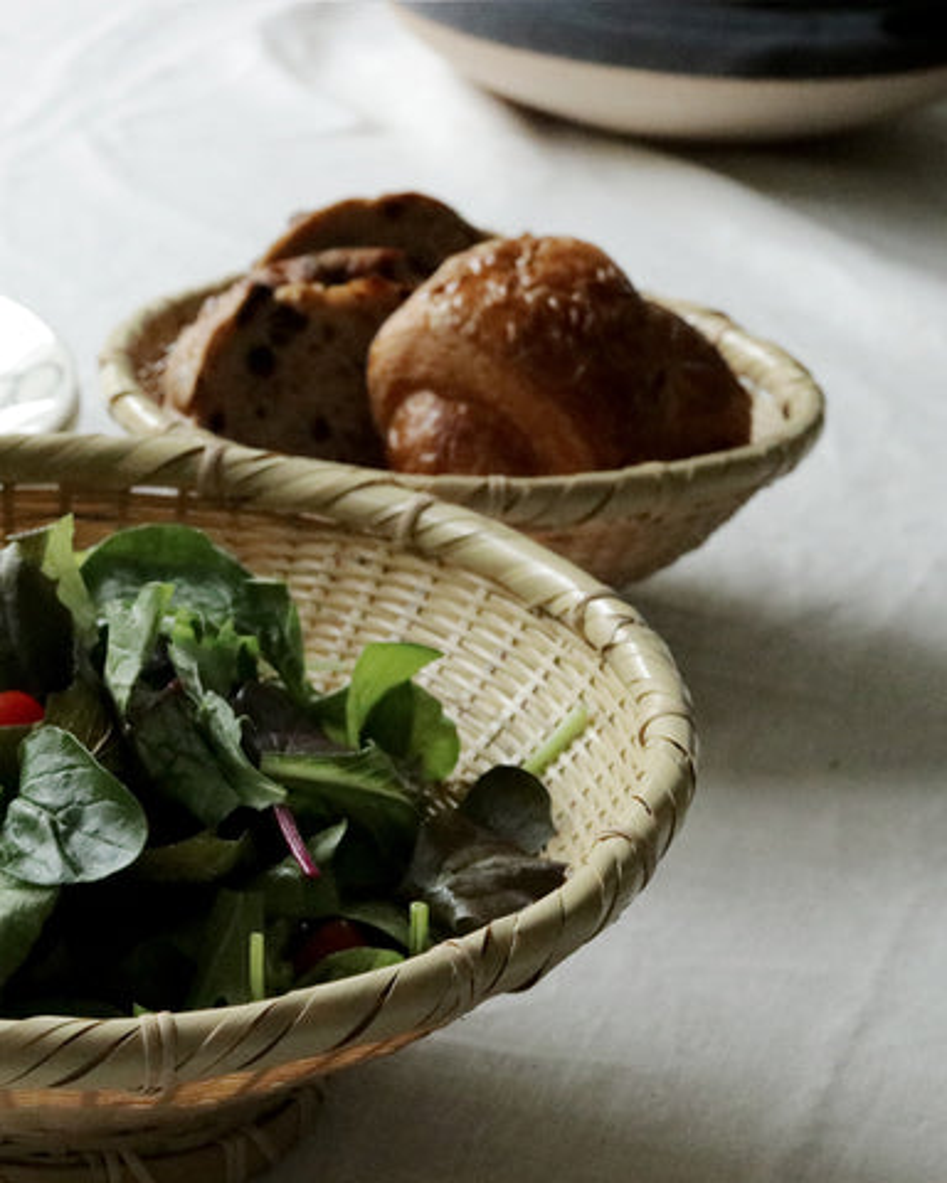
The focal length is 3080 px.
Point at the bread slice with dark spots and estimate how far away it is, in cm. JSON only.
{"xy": [292, 353], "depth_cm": 101.2}
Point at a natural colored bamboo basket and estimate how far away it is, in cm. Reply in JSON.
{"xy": [556, 506], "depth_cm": 92.4}
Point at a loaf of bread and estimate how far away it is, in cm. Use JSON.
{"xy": [546, 370], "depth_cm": 97.6}
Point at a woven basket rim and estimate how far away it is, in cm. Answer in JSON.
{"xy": [573, 484], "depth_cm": 92.5}
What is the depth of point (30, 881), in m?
0.708
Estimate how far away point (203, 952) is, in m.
0.719
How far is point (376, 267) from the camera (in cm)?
106.0
